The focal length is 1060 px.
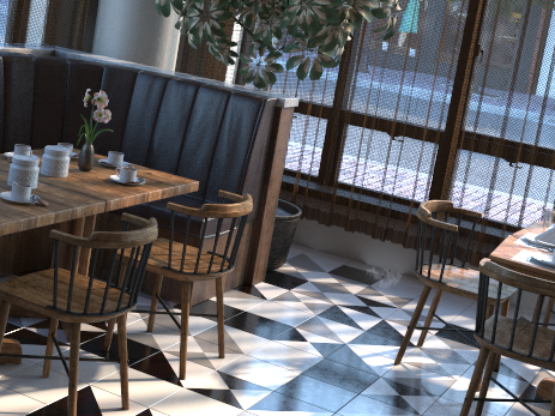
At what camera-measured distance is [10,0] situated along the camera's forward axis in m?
6.48

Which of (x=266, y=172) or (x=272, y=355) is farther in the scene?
(x=266, y=172)

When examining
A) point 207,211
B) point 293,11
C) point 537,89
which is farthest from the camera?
point 537,89

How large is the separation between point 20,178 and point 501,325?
2232mm

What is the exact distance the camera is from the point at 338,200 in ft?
24.2

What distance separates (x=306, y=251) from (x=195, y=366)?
2573 mm

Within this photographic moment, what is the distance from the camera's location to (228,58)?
22.8 ft

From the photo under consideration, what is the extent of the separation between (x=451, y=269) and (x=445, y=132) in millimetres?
1780

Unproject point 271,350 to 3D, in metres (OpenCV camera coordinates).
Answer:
(-0.03, 0.71, 5.43)

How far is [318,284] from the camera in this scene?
6.74m

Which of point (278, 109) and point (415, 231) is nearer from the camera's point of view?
point (278, 109)

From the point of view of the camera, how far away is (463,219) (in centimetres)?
705

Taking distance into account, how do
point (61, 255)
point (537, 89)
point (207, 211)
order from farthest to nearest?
point (537, 89) → point (61, 255) → point (207, 211)

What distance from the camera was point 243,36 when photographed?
24.5 feet

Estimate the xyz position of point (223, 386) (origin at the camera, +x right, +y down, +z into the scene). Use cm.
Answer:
(-25, 80, 487)

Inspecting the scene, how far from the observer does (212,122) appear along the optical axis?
6175 mm

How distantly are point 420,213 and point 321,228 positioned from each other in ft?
7.11

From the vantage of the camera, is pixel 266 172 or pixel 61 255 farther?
pixel 266 172

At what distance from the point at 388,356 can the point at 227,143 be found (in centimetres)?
150

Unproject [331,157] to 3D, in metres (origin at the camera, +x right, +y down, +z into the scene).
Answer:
(0.37, -0.35, 7.28)

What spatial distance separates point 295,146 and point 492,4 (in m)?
1.68

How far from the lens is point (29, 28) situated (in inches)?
267

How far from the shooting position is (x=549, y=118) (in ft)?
22.0
